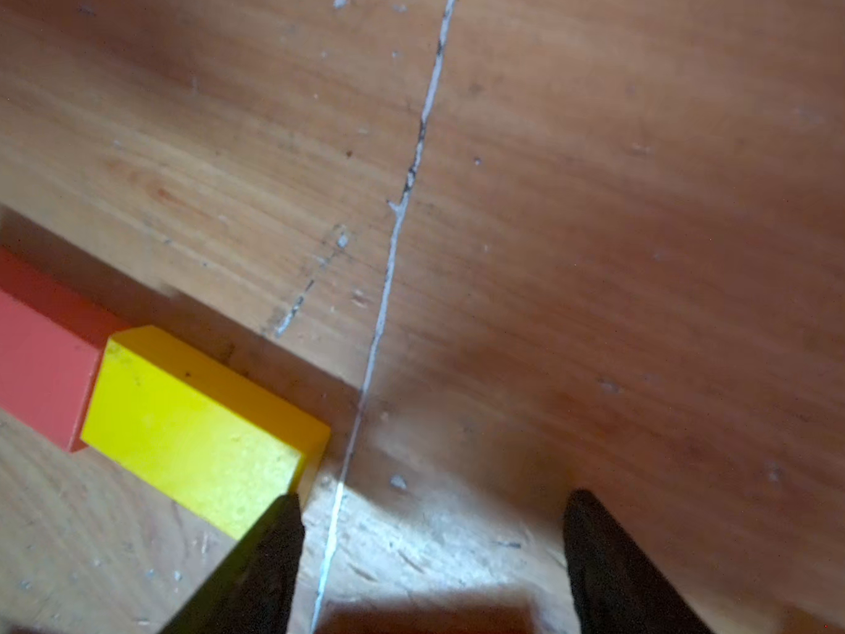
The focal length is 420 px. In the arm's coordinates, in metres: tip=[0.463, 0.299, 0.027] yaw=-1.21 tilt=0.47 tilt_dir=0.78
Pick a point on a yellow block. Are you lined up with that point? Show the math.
Yellow block: at (194, 425)
Spot straight below the gripper: (446, 496)
Error right in the picture ≈ -0.060 m
Error up in the picture ≈ 0.017 m
Picture right, in the arm's axes = (cos(yaw), sin(yaw)) = (cos(-1.21), sin(-1.21)) = (0.353, -0.936)
Picture up, in the arm's axes = (-sin(yaw), cos(yaw)) = (0.936, 0.353)
Move = error right × picture right + error up × picture up = -0.060 × (0.353, -0.936) + 0.017 × (0.936, 0.353) = (-0.005, 0.062) m
New position = tip + move = (0.463, 0.299) + (-0.005, 0.062) = (0.458, 0.361) m
Length of the move = √((-0.005)² + 0.062²) = 0.062 m
Lined up (within 0.02 m)? 0.062 ≥ 0.02, so no
